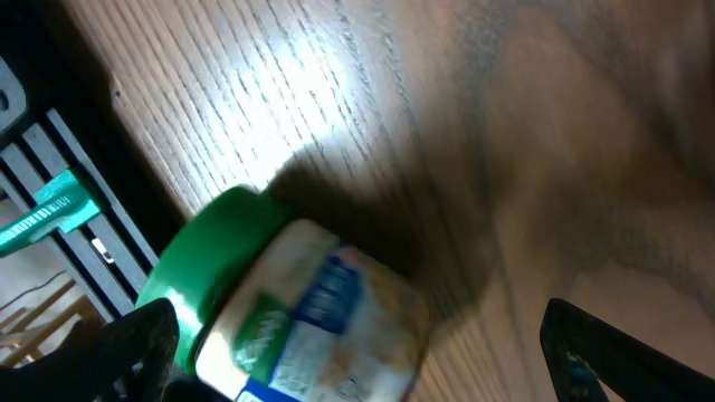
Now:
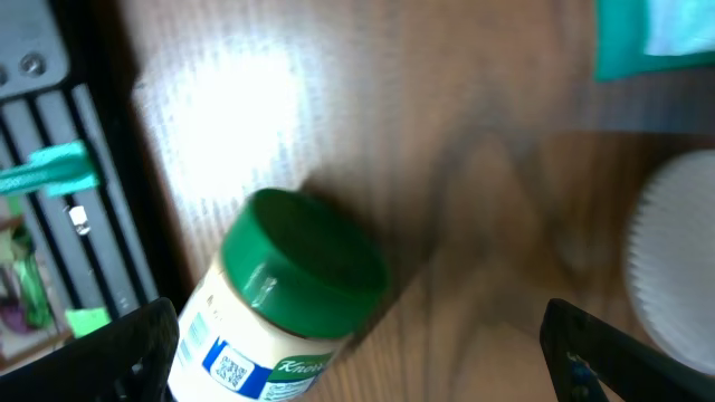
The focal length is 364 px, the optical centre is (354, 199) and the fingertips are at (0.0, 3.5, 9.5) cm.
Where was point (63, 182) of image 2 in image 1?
[71, 214]
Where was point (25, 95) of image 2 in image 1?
[10, 135]
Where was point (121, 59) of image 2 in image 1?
[88, 71]
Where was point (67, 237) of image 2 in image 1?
[97, 268]
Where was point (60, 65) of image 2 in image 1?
[20, 95]
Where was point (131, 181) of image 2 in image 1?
[130, 199]
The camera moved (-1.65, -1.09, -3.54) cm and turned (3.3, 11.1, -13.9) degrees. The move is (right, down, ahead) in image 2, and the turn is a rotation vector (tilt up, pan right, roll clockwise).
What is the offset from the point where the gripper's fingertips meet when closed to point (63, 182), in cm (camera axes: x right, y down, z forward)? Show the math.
Same point in image 1: (71, 214)
Lens distortion: small
Corrected for the turn = (71, 214) rotated by (-3.3, -11.1, 13.9) degrees = (-60, 148)
Parallax in x = -60 - 63 = -123 px
Pixels from centre = -60 - 354 = -414 px
Depth = (focal length * move right - pixels from centre * move ahead) / parallax = (364 * (-1.65) - (-414) * (-3.54)) / (-123) = (-600.6 - 1465.56) / (-123) = -2066.16 / (-123) = 16.8 cm
Right of the camera: about -13.6 cm
Down from the camera: about -0.8 cm
From the fingertips = (right, down, depth) - fingertips = (-13.6, -0.8, 16.8) - (0.0, 3.5, 9.5) = (-13.6, -4.3, 7.3) cm
Between the fingers? no
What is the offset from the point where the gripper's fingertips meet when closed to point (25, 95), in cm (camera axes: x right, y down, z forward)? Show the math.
Same point in image 1: (10, 135)
Lens distortion: small
Corrected for the turn = (10, 135) rotated by (-3.3, -11.1, 13.9) degrees = (-115, 36)
Parallax in x = -115 - 25 = -140 px
Pixels from centre = -115 - 354 = -469 px
Depth = (focal length * move right - pixels from centre * move ahead) / parallax = (364 * (-1.65) - (-469) * (-3.54)) / (-140) = (-600.6 - 1660.26) / (-140) = -2260.86 / (-140) = 16.1 cm
Right of the camera: about -14.7 cm
Down from the camera: about -4.7 cm
From the fingertips = (right, down, depth) - fingertips = (-14.7, -4.7, 16.1) - (0.0, 3.5, 9.5) = (-14.7, -8.2, 6.6) cm
Between the fingers? no
